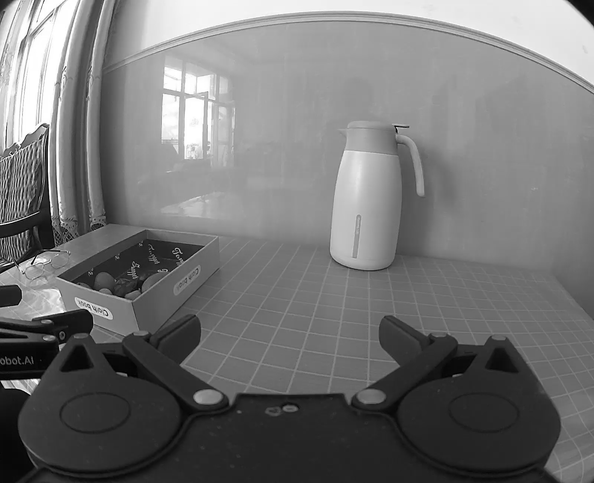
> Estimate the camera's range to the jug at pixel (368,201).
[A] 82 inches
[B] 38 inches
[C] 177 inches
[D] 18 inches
D
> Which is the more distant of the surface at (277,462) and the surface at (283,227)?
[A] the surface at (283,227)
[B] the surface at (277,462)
A
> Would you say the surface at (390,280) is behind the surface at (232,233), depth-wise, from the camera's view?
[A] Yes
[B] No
B
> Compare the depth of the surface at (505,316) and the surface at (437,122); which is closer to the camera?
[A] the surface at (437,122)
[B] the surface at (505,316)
B
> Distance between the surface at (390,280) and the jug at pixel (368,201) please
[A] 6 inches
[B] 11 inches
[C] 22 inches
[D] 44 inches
A
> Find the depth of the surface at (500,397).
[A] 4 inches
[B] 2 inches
B
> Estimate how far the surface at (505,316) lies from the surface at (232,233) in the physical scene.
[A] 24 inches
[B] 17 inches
A
